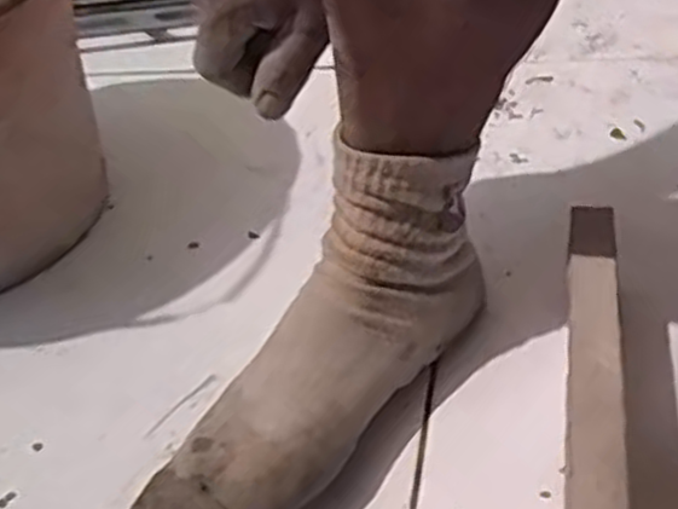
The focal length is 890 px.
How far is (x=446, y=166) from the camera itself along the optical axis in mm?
428

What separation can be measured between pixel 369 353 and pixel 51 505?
0.173 metres

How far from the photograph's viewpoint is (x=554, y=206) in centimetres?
58.3

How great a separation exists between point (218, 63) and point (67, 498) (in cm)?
22.8

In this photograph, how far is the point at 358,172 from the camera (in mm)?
425

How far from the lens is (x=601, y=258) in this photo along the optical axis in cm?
45.4

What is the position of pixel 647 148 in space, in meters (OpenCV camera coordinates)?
(0.228, -0.078, 0.619)

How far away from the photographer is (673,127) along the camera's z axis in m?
0.632

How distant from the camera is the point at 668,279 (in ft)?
1.719

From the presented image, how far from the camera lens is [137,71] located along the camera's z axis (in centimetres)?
84.7

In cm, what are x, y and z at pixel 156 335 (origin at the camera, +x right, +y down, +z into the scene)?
(-10.2, 4.5, 56.4)

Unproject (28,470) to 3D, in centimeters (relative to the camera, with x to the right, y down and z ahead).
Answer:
(-15.2, 10.8, 50.6)

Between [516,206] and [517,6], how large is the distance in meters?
0.256

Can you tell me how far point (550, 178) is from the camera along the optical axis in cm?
60.6

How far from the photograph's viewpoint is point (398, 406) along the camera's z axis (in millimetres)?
483
